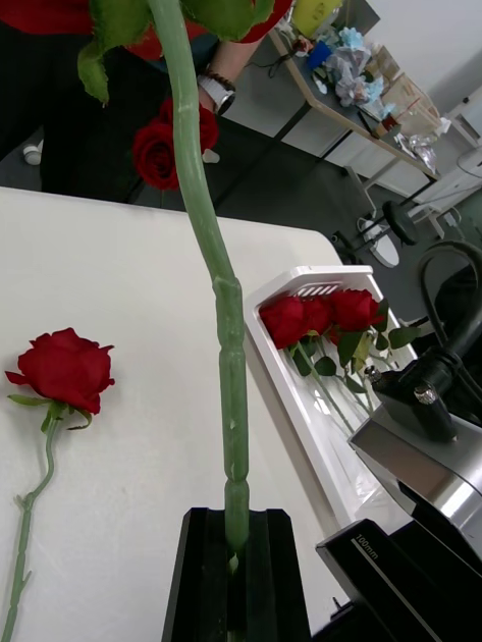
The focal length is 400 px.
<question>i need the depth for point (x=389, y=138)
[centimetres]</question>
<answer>In camera coordinates, point (x=389, y=138) has a depth of 220 centimeters.</answer>
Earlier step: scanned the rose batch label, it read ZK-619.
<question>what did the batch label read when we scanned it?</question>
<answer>The batch label read ZK-619.</answer>
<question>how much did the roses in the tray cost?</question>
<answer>can't tell from the photo</answer>
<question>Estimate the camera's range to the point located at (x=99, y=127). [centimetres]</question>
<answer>The point located at (x=99, y=127) lies at roughly 63 centimeters from the camera.</answer>
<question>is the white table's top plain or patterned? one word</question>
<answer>Plain</answer>
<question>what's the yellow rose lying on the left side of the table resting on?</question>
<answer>that rose is red, it's on the white table</answer>
